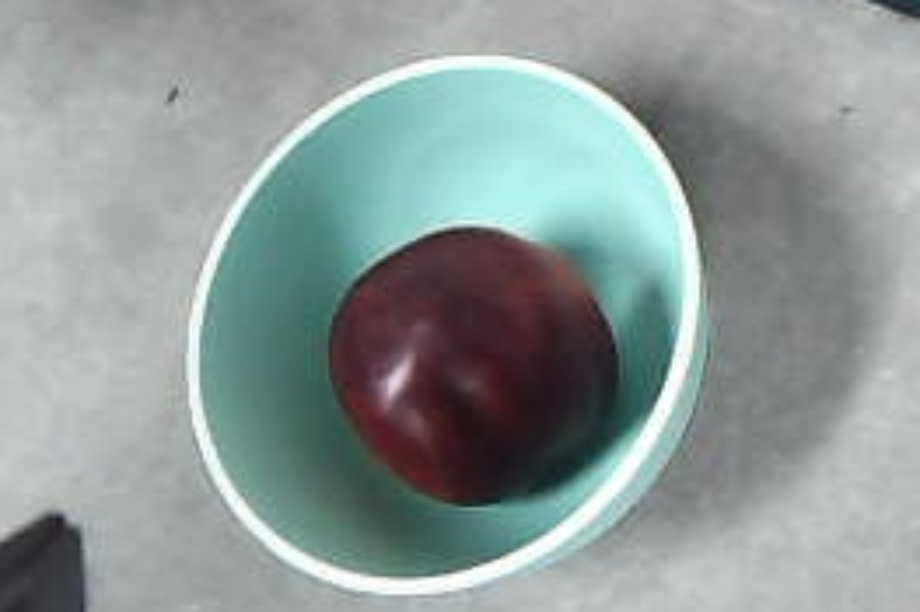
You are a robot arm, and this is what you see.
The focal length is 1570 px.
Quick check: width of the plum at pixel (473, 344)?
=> 0.058 meters
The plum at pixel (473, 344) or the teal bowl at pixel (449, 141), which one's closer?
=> the plum
